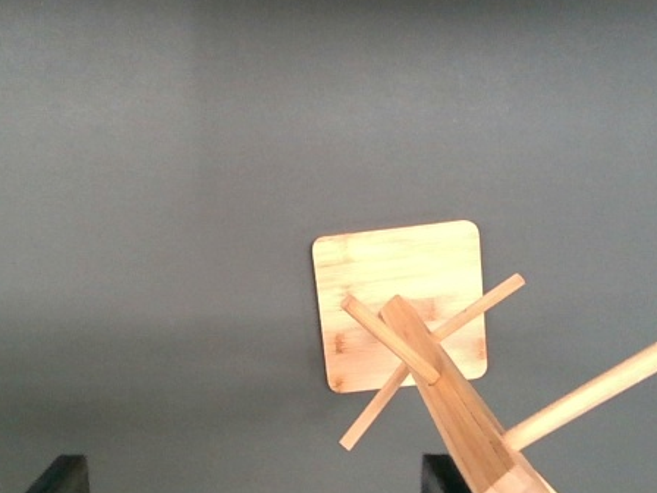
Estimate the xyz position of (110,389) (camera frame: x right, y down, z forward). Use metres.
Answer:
(-0.230, 0.151, 0.575)

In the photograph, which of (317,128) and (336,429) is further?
(336,429)

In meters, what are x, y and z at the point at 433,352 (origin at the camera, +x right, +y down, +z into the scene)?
(0.071, 0.073, 0.392)

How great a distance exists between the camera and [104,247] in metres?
0.56

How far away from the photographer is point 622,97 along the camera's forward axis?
56.6 centimetres

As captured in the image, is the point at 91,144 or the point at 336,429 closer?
the point at 91,144

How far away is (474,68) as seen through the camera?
55.6 cm

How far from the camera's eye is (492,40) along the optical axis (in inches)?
21.82

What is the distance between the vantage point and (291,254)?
56.8cm

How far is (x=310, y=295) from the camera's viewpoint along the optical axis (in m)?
0.57

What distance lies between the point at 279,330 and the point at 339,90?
0.24 m

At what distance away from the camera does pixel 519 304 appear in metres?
0.58

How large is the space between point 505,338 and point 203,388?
315 millimetres

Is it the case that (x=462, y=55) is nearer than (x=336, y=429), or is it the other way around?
(x=462, y=55)

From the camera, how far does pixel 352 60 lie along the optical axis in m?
0.55

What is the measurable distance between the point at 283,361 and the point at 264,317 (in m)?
0.05

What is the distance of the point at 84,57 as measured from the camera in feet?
1.76

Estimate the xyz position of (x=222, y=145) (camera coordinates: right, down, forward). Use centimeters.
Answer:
(-10.4, -9.8, 55.3)

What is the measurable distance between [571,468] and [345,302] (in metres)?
0.43

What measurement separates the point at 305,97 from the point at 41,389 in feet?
1.34

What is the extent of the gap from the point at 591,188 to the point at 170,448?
503 millimetres
